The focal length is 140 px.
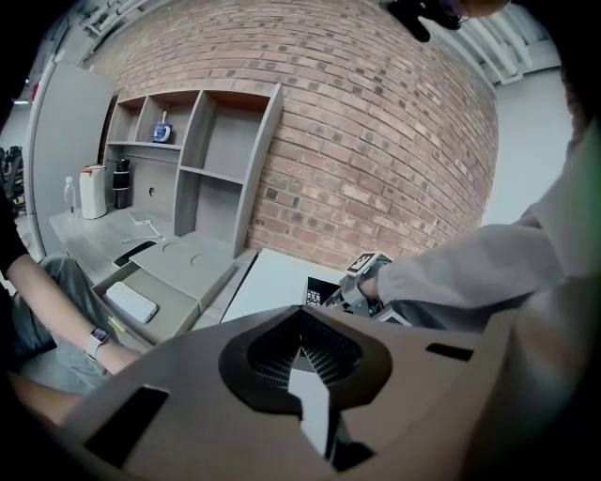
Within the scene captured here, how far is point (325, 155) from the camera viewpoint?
0.467m

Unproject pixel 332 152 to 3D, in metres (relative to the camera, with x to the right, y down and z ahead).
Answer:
(0.125, -0.318, 0.463)

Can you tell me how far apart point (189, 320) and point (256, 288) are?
18.5 centimetres

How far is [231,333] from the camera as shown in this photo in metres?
0.064

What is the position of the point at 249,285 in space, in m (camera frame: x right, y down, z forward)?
(-0.136, 0.126, 0.370)

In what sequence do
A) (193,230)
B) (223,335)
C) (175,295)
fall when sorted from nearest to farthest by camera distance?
1. (223,335)
2. (175,295)
3. (193,230)

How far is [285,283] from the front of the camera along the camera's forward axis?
1.409 feet

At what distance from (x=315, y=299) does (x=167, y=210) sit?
72.9 centimetres

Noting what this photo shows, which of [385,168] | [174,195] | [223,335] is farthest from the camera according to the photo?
[385,168]

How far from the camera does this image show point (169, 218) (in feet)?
1.725

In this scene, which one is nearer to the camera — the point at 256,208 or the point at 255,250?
the point at 256,208

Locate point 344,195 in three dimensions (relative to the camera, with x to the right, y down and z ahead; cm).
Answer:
(17.5, -16.9, 51.8)

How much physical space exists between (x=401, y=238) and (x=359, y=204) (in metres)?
0.277

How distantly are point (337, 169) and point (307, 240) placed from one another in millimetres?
303

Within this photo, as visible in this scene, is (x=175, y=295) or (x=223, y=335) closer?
(x=223, y=335)

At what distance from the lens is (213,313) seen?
0.884ft

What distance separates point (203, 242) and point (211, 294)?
298 millimetres

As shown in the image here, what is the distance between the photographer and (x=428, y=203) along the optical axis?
20.26 inches

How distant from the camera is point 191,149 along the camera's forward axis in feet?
1.182

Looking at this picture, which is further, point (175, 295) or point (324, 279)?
point (324, 279)

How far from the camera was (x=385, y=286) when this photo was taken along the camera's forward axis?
0.573 ft

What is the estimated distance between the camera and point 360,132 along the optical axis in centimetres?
43.2

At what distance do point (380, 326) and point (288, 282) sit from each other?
1.277 ft
